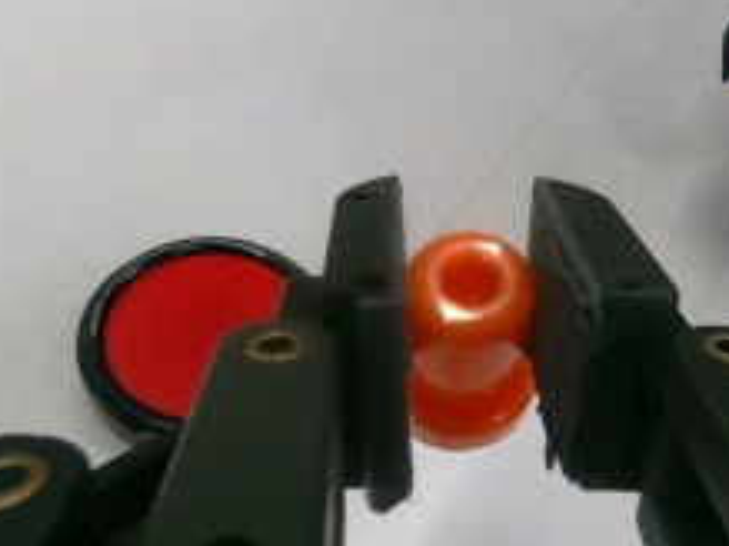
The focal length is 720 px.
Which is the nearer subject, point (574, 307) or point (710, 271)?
point (574, 307)

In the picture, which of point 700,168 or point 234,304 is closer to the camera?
point 234,304

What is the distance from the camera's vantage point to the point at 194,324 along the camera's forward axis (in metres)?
0.198

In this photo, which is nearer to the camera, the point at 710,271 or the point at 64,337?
the point at 64,337

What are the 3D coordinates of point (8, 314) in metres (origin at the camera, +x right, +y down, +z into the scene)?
(-0.098, 0.012, 0.206)

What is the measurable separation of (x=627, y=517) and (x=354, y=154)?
0.157m

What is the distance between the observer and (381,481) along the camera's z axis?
84 mm

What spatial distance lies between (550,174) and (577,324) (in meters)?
0.208

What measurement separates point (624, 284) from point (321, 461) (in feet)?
0.136

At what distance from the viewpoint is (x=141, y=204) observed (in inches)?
9.43

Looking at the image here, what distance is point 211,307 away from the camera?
203 millimetres

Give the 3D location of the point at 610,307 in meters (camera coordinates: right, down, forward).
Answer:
(0.027, 0.004, 0.078)

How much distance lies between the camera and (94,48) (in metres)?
0.289

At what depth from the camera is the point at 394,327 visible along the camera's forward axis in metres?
0.080

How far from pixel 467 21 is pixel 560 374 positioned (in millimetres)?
289

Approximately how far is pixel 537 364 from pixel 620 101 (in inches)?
10.17

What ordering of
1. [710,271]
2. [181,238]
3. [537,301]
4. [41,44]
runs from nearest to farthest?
1. [537,301]
2. [181,238]
3. [710,271]
4. [41,44]

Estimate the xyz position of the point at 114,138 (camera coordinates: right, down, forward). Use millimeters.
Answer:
(-86, -47, 259)

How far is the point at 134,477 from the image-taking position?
0.074m

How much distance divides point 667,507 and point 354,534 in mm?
113

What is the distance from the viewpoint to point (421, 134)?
286 millimetres

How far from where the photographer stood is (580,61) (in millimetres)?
339

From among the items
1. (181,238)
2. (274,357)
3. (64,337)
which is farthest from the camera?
(181,238)
